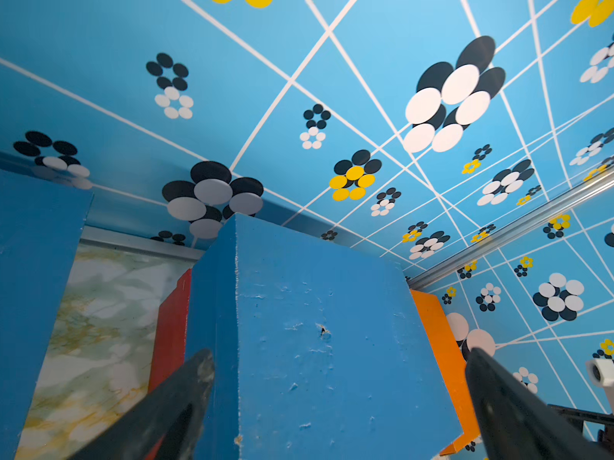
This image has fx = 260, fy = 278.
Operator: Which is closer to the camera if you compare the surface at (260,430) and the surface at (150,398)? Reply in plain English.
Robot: Should be the surface at (150,398).
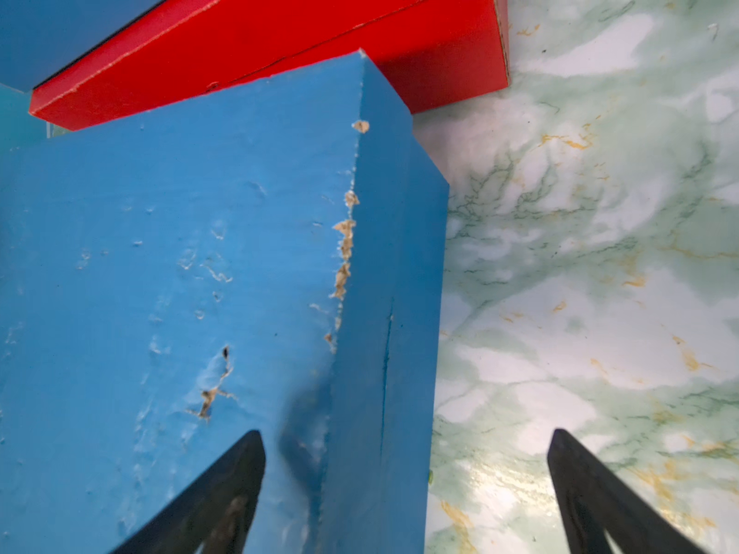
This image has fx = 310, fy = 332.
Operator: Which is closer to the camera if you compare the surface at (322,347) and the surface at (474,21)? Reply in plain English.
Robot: Should be the surface at (322,347).
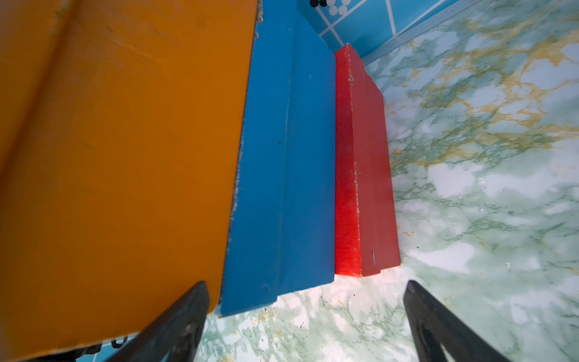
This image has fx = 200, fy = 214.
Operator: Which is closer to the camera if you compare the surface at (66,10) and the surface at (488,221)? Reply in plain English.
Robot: Should be the surface at (66,10).
